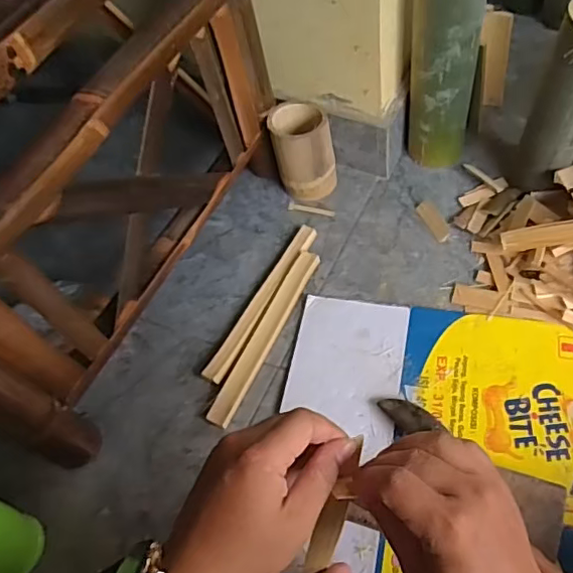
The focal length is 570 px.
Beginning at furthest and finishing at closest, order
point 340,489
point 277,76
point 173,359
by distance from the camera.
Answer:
point 277,76 → point 173,359 → point 340,489

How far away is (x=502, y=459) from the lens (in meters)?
0.635

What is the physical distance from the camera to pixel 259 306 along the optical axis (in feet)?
2.598

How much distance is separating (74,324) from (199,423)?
194mm

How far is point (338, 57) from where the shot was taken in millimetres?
799

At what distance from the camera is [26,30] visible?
1.945 ft

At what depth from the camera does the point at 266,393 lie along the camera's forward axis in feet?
2.393

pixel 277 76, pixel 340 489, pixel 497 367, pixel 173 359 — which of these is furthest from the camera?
pixel 277 76

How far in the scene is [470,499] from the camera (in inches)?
12.22

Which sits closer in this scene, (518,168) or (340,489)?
(340,489)

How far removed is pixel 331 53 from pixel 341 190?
20.2cm

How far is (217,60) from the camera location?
0.722 m

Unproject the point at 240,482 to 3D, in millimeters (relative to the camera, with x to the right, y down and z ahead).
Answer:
(-26, 115, 330)

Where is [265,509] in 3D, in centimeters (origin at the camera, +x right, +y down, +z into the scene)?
(-1.2, 13.1, 32.8)

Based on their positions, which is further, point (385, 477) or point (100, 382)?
point (100, 382)

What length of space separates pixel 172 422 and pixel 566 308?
53.6 centimetres

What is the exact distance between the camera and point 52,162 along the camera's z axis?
1.822 ft

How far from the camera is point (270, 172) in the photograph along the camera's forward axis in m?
0.920

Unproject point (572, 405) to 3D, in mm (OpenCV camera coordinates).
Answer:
(356, 148, 652)

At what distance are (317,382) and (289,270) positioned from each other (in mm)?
176

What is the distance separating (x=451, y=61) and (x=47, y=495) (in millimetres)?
748

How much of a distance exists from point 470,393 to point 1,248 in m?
0.523
